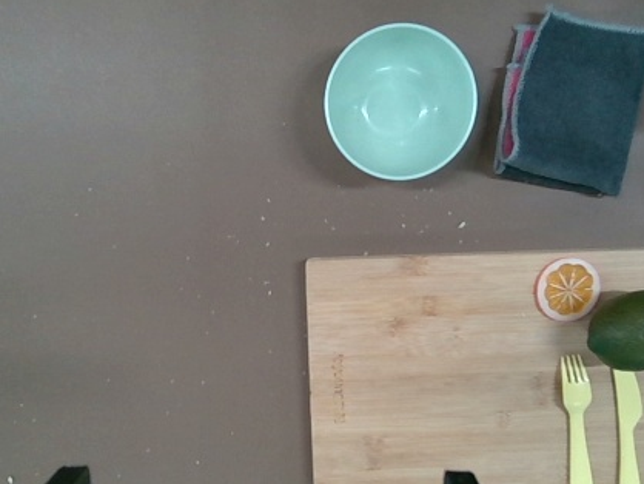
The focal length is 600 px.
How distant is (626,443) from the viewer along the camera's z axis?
0.549 metres

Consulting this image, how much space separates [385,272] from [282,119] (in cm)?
16.2

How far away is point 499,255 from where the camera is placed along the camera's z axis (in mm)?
530

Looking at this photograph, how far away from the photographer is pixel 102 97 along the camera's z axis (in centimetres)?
52.3

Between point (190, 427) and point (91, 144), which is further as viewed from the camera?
point (190, 427)

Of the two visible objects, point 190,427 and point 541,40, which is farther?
point 190,427

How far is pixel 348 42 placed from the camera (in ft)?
1.700

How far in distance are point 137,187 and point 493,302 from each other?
0.335 m

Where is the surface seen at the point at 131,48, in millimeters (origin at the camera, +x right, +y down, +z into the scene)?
(-165, -167, 518)

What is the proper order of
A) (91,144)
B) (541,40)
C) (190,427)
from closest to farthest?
(541,40) < (91,144) < (190,427)

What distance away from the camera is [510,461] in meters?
0.556

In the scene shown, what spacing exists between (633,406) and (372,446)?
0.800 ft

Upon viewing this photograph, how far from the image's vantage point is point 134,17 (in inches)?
20.26

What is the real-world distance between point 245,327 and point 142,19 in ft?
0.937

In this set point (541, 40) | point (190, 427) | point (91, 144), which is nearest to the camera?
point (541, 40)

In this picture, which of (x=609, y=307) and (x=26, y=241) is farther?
(x=26, y=241)

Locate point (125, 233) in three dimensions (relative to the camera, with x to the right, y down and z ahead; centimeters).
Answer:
(-17.9, -0.7, 54.0)

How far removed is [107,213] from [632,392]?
1.662 feet

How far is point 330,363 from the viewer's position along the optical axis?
1.778 feet

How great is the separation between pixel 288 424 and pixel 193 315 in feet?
0.457

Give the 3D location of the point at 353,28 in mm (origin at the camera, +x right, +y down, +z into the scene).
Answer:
(27, -182, 517)

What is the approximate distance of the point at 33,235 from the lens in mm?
540

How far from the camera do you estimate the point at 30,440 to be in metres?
0.567
